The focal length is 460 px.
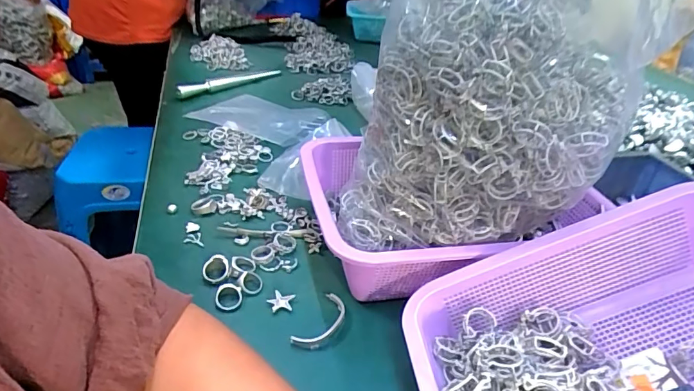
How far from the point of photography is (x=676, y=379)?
12.35 inches

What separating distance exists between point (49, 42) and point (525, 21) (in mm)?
2547

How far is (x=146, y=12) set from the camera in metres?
1.02

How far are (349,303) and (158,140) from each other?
0.39 meters

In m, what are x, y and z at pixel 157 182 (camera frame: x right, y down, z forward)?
(-0.231, -0.016, 0.563)

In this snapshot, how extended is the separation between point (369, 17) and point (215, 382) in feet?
3.13

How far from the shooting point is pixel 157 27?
107.6 cm

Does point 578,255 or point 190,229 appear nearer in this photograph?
point 578,255

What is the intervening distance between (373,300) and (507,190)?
155mm

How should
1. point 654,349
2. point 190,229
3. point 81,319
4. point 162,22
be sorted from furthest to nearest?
1. point 162,22
2. point 190,229
3. point 654,349
4. point 81,319

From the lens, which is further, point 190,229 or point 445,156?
point 190,229

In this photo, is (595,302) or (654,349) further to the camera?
(595,302)

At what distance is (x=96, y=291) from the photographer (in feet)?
0.79

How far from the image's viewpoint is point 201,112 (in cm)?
74.1

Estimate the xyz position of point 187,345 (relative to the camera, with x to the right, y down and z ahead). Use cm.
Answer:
(-9.4, 8.8, 27.0)

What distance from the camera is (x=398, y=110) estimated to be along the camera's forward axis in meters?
0.35

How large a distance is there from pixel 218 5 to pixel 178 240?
0.78 meters

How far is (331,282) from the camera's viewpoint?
17.46 inches

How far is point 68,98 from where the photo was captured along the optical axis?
2.31 m

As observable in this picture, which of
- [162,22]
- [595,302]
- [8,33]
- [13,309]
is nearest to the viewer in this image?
[13,309]

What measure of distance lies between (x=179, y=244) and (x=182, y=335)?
0.22 metres

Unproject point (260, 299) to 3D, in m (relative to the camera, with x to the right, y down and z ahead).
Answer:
(-0.078, 0.094, 0.417)

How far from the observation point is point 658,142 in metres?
0.70
